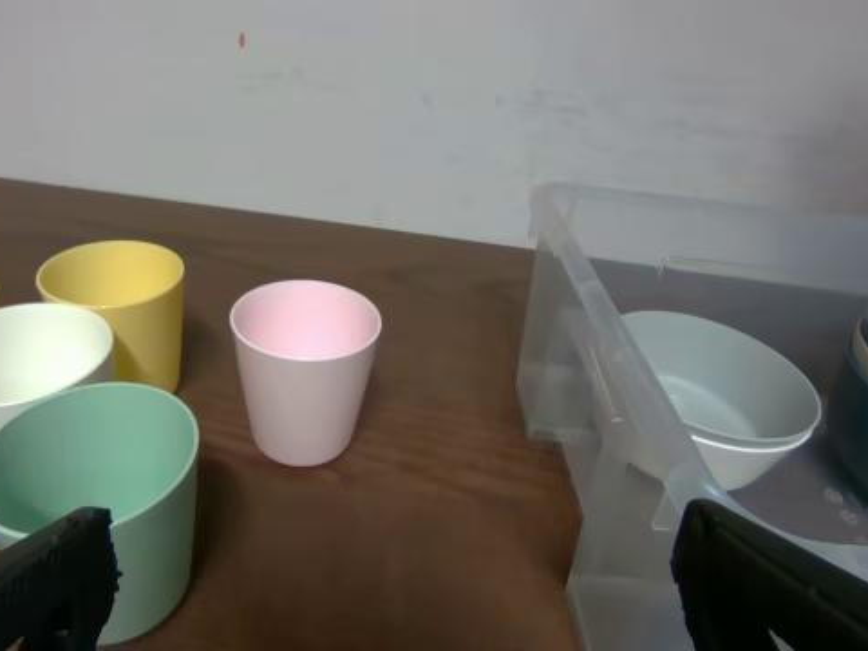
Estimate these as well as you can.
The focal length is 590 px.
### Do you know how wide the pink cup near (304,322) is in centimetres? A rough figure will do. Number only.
7

